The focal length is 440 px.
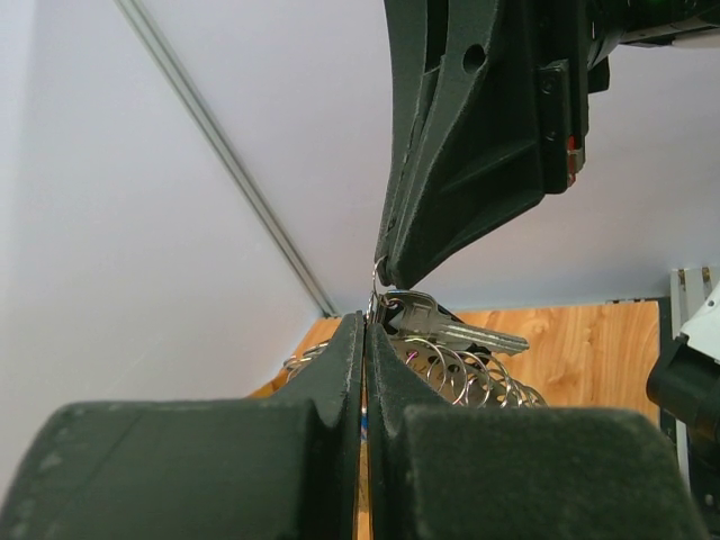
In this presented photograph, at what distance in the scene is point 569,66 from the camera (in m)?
0.164

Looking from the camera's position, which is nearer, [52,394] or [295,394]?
[295,394]

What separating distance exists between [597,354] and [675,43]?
1.510ft

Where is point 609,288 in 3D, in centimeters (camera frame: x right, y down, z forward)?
(41.5, 2.5, 74.7)

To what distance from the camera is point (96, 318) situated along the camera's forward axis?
2.311ft

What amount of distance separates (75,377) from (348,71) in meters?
0.644

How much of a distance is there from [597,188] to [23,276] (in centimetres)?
85.7

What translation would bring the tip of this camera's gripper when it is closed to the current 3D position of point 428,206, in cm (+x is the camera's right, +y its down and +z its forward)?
(2.2, -4.2, 0.1)

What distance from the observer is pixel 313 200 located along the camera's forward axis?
2.993 feet

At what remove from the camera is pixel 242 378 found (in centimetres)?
90.9

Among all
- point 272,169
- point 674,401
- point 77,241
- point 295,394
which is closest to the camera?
point 295,394

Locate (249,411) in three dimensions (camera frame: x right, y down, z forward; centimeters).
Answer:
(-0.9, 1.1, 3.5)

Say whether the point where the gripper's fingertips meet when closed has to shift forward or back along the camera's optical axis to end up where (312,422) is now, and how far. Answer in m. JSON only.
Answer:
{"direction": "back", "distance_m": 0.110}

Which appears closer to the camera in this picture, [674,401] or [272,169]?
[674,401]

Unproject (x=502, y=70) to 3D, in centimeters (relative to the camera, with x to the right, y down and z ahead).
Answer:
(5.0, -7.5, 16.1)

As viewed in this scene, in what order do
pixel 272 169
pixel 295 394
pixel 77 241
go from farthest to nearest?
1. pixel 272 169
2. pixel 77 241
3. pixel 295 394

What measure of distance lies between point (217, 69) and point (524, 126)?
2.592 ft

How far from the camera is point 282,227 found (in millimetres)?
1004

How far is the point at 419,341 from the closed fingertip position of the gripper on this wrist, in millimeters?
20

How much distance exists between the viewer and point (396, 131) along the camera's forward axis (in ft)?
0.532

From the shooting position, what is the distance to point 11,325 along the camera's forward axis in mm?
619

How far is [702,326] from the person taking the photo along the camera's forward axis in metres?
0.386

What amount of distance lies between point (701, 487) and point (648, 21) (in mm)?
445

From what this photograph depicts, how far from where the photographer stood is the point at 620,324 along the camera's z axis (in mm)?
645

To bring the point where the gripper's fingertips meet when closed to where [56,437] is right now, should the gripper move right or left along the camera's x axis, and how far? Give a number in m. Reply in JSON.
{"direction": "left", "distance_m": 0.023}

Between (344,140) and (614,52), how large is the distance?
1.406ft

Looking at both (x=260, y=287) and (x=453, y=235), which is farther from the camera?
(x=260, y=287)
